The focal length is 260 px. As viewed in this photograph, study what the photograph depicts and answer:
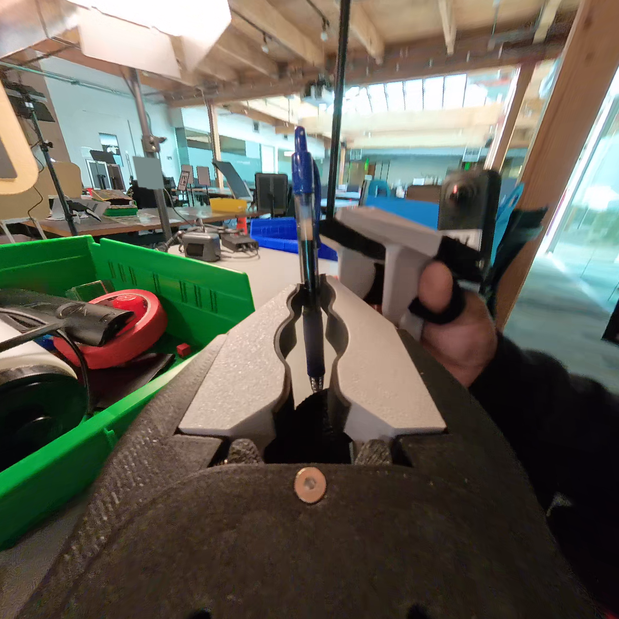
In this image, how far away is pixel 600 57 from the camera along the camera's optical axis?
1017 mm

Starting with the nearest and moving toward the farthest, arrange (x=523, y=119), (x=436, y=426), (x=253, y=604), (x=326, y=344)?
(x=253, y=604) < (x=436, y=426) < (x=326, y=344) < (x=523, y=119)

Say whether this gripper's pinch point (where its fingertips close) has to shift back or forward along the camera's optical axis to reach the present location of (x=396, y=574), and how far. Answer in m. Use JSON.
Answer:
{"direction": "back", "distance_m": 0.112}

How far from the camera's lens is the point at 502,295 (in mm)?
1438

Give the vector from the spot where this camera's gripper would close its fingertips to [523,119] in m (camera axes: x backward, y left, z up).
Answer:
(-4.321, -3.689, 3.257)

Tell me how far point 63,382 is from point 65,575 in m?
0.180

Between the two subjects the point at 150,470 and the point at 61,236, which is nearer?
the point at 150,470

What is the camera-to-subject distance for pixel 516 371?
23.0 cm

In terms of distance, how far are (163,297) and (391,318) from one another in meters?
0.273

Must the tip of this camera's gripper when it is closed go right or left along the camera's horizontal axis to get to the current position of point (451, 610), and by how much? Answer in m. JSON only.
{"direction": "right", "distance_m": 0.020}

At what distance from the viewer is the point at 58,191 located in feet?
4.153

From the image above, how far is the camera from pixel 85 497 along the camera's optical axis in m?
0.161

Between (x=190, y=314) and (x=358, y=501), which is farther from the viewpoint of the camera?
(x=190, y=314)

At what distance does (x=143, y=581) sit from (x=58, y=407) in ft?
0.645

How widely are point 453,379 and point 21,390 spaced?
0.758 ft

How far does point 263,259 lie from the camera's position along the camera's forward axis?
66.4 centimetres

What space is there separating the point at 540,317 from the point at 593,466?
2871 millimetres

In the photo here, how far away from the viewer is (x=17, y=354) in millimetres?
171

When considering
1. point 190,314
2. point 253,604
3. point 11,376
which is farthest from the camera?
point 190,314

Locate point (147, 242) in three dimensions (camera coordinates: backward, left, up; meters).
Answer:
(-1.836, 1.148, 0.471)

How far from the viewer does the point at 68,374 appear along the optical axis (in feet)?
0.587

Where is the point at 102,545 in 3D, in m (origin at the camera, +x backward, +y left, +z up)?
(-0.046, 0.037, -0.042)

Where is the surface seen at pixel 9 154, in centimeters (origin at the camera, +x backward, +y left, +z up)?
(-40.7, 47.0, 24.3)

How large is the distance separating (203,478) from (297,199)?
11.5 centimetres

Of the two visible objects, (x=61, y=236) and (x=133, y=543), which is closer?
(x=133, y=543)

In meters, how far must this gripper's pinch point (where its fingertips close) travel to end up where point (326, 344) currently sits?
0.187

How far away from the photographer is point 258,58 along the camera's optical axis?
16.200 feet
